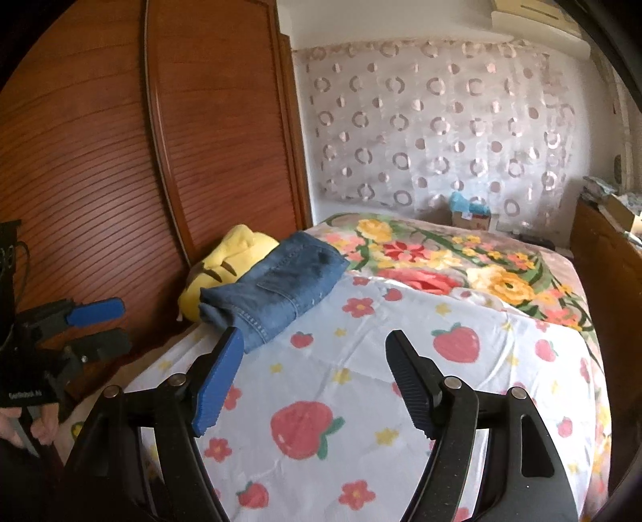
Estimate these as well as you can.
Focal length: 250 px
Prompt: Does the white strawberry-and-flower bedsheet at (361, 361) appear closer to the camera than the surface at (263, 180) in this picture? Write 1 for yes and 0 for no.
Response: 1

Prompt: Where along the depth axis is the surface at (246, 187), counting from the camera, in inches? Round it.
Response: 39 inches

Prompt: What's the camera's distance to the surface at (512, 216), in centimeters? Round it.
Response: 143 centimeters

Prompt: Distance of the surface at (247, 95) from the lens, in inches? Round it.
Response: 33 inches

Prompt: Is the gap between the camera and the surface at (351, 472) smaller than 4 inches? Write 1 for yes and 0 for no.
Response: 0

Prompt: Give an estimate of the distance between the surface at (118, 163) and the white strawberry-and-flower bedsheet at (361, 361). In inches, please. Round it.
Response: 32 inches

